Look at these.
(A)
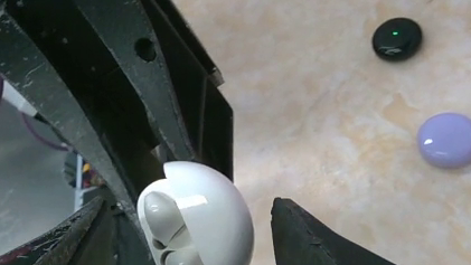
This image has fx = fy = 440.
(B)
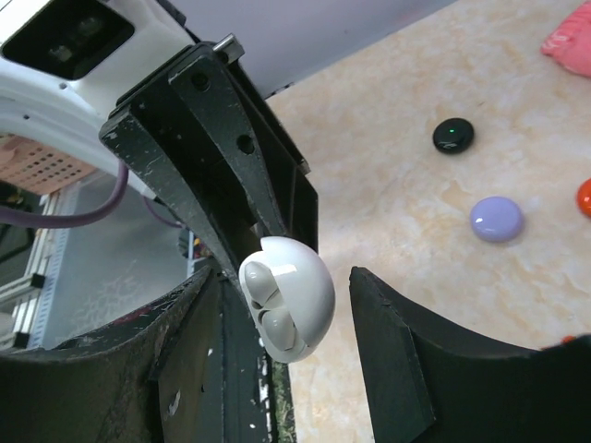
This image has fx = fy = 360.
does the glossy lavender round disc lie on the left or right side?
Right
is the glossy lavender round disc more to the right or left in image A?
Right
